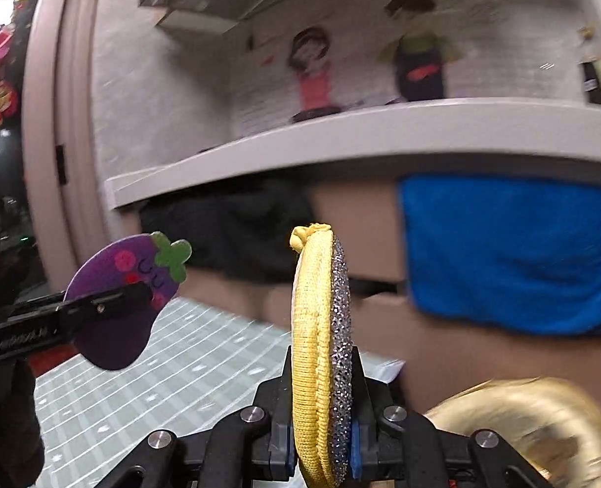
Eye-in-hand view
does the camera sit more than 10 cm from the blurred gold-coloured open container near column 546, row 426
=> yep
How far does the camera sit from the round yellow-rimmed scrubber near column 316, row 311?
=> 7.2 cm
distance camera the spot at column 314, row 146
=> 36.3 cm
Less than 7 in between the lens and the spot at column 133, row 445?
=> nope
